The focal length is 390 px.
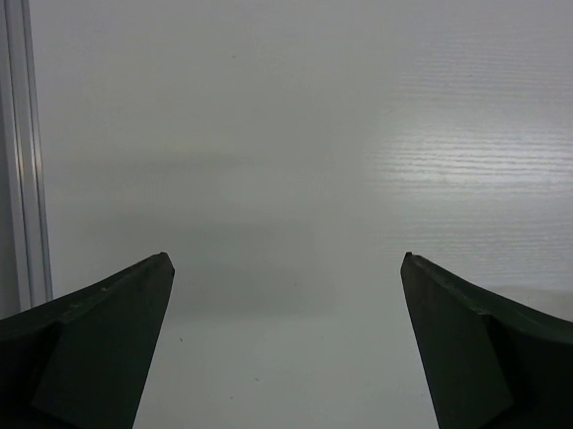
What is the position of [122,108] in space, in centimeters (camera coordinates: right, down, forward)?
(-12.7, -8.1, 30.3)

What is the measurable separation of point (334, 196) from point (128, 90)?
0.18 m

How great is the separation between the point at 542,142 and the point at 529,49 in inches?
2.66

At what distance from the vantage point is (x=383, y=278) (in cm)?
29.6

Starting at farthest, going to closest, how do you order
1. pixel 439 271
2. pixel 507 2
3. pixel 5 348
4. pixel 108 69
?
pixel 108 69 → pixel 507 2 → pixel 439 271 → pixel 5 348

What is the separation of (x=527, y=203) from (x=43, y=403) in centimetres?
30.8

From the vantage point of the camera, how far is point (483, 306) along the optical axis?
0.09m

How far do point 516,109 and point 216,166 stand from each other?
22.6 centimetres

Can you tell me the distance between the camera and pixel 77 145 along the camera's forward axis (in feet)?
1.01

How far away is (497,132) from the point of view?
0.28 metres

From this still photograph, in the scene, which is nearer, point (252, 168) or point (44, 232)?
point (252, 168)

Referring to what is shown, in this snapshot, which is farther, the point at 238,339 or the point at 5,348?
the point at 238,339

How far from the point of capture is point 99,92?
0.30 metres

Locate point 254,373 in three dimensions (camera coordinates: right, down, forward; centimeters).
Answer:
(-2.6, 12.9, 31.4)

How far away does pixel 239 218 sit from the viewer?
0.30 metres

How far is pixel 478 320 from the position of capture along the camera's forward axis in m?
0.09

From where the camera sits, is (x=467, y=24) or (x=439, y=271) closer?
(x=439, y=271)

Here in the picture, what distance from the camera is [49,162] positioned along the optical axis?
12.30 inches

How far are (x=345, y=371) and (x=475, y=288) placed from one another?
0.751 ft

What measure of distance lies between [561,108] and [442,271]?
0.24 m

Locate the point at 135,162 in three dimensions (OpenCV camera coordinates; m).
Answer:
(-0.117, -0.041, 0.306)

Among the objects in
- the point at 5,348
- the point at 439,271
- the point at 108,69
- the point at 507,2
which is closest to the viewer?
the point at 5,348

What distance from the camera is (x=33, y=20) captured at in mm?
302
